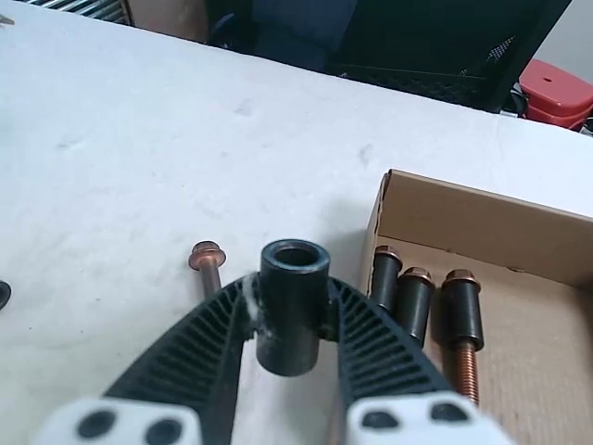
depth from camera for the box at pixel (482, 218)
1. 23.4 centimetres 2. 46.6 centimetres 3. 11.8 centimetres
1.
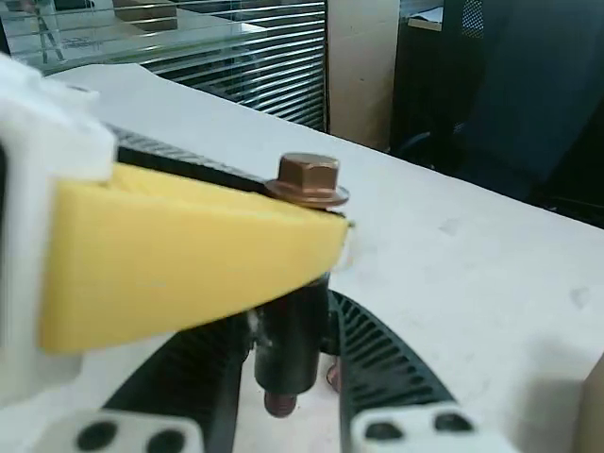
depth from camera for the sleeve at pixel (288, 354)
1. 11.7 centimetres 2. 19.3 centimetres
1.
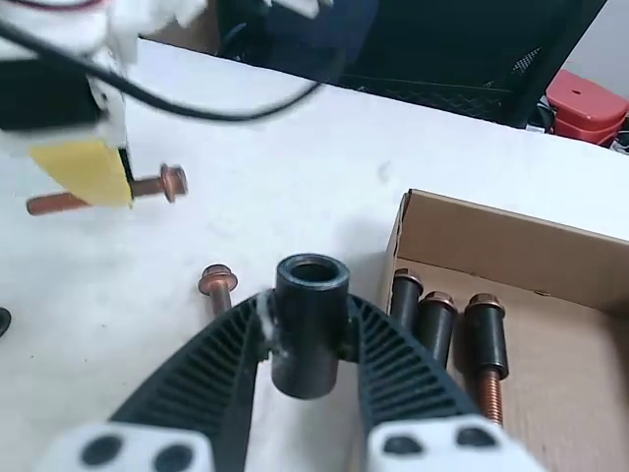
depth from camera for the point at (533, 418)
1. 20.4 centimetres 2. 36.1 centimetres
1.
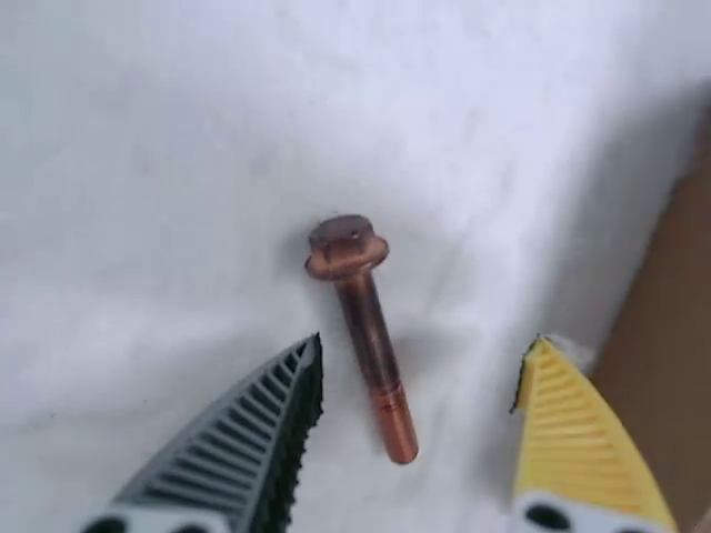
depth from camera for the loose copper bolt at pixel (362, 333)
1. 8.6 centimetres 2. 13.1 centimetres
2.
